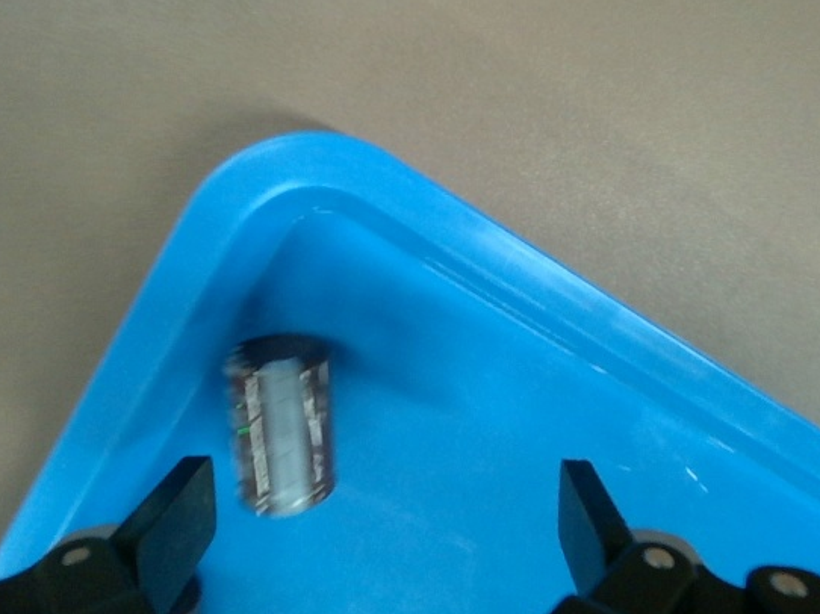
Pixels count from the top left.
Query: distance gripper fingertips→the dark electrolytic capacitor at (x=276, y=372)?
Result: 47 millimetres.
